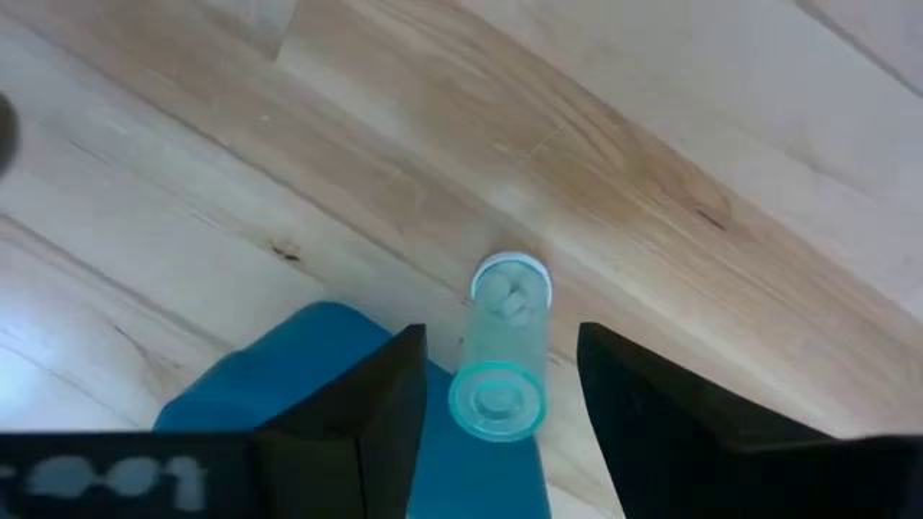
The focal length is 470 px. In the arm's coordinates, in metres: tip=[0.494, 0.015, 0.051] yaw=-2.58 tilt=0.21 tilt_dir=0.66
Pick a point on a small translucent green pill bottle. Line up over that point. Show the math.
Small translucent green pill bottle: at (496, 353)
Where the gripper would land: (509, 343)
Gap right in the image ≈ -0.002 m
Gap up in the image ≈ -0.002 m
Image right, in the arm's axes = (cos(yaw), sin(yaw)) = (cos(-2.58), sin(-2.58)) = (-0.846, -0.533)
Image up, in the arm's axes = (-sin(yaw), cos(yaw)) = (0.533, -0.846)
Move = gap right × image right + gap up × image up = -0.002 × (-0.846, -0.533) + (-0.002) × (0.533, -0.846) = (0.001, 0.003) m
Goal = tip + move = (0.494, 0.015) + (0.001, 0.003) = (0.495, 0.018) m
Length of the move = √(0.001² + 0.003²) = 0.003 m
Already lined up (within 0.02 m)? 0.003 < 0.02, so yes
